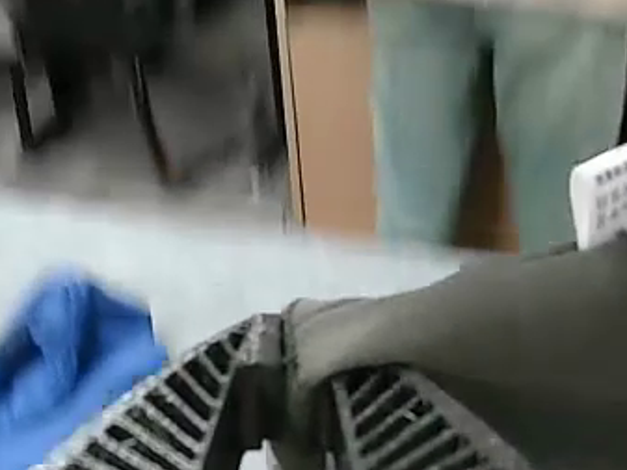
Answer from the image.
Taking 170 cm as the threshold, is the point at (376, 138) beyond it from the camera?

No

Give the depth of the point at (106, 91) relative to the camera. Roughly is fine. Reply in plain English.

Seen from the camera, the point at (106, 91) lies at a depth of 245 cm.

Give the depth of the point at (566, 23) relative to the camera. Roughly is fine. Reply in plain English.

From where the picture was taken, the point at (566, 23) is about 97 cm away.

